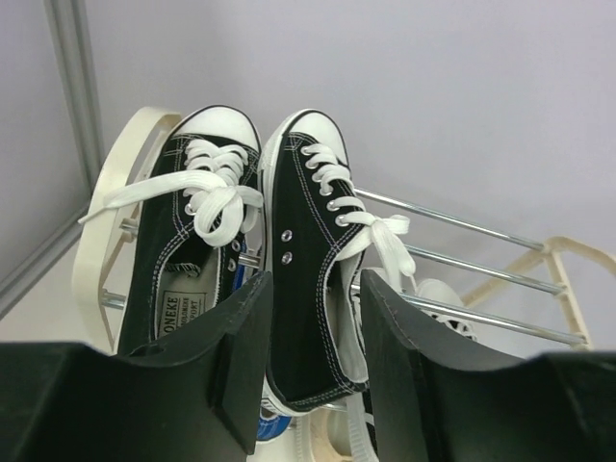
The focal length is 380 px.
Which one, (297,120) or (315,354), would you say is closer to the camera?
(315,354)

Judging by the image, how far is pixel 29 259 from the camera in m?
0.592

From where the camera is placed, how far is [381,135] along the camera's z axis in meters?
0.469

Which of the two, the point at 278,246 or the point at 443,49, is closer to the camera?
the point at 278,246

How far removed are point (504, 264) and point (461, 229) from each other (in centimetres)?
8.8

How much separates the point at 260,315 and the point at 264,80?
409mm

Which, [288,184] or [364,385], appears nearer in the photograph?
[364,385]

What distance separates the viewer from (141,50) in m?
0.479

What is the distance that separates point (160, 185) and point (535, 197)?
1.460 ft

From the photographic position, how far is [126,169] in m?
0.236

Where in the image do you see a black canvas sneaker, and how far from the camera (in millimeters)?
[304, 231], 251 millimeters

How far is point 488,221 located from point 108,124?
59.3 centimetres

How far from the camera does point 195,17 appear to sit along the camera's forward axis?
431 millimetres

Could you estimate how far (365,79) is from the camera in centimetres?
42.8

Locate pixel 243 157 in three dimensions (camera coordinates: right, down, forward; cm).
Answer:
(-5.4, -5.8, 29.2)

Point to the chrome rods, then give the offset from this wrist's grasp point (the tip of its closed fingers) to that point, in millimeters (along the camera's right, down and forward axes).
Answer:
[460,223], offset (166, -28, 275)

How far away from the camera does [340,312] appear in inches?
8.86

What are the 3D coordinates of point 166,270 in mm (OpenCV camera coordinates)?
(-96, 26, 245)

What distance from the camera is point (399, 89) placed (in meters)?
0.426
